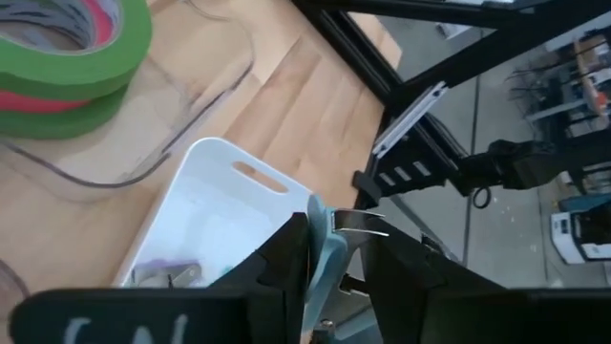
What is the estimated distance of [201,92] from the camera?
0.331 metres

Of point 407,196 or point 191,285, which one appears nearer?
point 191,285

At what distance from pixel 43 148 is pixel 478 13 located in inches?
19.23

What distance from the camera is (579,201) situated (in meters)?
3.814

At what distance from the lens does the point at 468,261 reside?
2.384 m

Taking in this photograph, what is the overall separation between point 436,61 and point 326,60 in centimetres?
292.7

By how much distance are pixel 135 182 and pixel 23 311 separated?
0.262 metres

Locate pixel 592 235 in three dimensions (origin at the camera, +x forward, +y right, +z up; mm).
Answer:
(3489, 3241, -691)

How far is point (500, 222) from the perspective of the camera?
2.992 m

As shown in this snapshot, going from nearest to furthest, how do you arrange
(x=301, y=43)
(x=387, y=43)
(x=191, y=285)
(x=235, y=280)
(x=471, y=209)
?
(x=235, y=280) < (x=191, y=285) < (x=301, y=43) < (x=387, y=43) < (x=471, y=209)

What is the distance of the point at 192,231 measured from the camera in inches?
11.20

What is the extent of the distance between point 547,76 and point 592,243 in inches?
92.62

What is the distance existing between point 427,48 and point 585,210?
109.99 inches

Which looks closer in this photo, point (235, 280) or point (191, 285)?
point (235, 280)

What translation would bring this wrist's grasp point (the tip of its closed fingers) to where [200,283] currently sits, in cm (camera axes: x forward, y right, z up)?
(16.8, -10.7, -7.9)

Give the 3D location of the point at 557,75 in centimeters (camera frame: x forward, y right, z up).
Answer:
(428.3, 348.8, 138.5)

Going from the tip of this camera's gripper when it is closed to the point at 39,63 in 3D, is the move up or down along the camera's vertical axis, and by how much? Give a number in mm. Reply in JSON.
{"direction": "up", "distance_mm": 84}

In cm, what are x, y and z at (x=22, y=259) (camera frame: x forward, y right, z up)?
(21.1, -19.7, -5.8)

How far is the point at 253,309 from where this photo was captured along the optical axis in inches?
1.62

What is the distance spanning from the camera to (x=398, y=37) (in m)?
2.592

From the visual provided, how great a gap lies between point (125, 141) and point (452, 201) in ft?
8.434

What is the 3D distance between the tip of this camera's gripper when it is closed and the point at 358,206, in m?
0.342

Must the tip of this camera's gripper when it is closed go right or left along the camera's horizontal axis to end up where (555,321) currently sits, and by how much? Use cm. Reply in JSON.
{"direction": "right", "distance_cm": 1.8}

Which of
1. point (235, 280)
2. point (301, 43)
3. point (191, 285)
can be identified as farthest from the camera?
point (301, 43)

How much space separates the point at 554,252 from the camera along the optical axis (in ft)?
12.443

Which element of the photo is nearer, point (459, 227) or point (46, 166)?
point (46, 166)

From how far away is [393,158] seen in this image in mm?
630
